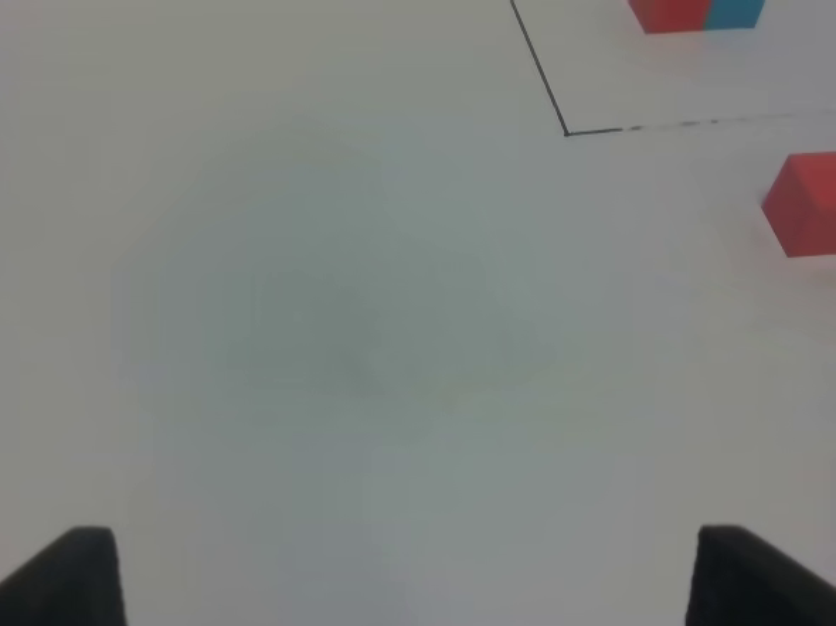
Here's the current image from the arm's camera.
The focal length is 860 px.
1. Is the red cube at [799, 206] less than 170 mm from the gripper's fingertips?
Nope.
